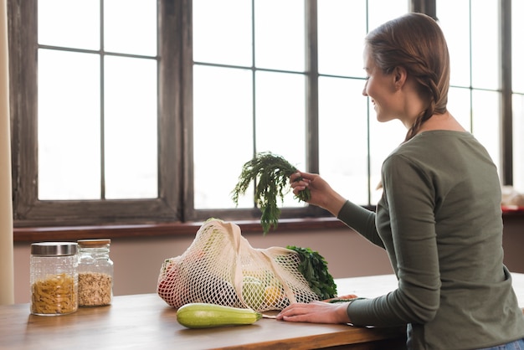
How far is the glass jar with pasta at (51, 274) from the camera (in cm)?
154.6
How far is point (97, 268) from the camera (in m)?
1.666
